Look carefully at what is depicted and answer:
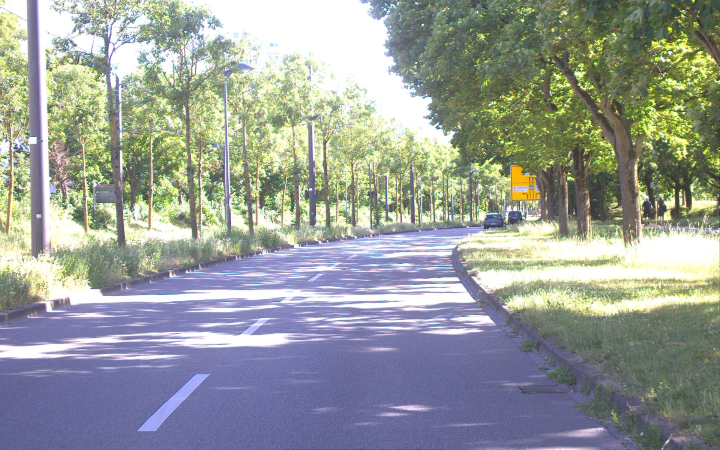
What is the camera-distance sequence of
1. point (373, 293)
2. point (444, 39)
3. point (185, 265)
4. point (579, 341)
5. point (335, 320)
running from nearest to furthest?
point (579, 341) < point (335, 320) < point (373, 293) < point (444, 39) < point (185, 265)

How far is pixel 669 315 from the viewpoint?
598 inches

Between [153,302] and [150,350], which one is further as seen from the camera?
[153,302]

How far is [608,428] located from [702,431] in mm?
1153

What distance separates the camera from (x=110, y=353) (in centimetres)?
1356

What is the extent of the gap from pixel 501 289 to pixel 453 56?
8.24m

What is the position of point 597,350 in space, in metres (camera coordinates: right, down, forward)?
(2.21, 1.19, 11.84)

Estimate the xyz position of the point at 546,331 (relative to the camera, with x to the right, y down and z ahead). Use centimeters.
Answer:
(212, 123, 1441)

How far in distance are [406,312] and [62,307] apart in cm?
513

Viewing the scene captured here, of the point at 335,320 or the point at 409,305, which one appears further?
the point at 409,305

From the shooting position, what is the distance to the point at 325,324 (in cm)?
1691

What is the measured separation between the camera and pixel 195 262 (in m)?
31.3

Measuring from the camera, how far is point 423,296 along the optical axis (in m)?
21.9

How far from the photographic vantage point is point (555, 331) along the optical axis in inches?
543

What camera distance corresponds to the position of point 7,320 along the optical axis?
16435mm

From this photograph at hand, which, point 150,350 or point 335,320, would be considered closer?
point 150,350

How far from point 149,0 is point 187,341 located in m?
14.2

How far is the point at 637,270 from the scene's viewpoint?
24.7 m

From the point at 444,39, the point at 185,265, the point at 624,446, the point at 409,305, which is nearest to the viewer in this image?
the point at 624,446

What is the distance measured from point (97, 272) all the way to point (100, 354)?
916 cm

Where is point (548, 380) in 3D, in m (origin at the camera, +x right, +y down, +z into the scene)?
(1.71, 1.42, 11.50)

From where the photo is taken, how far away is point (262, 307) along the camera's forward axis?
1963cm

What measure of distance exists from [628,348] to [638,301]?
5.48m
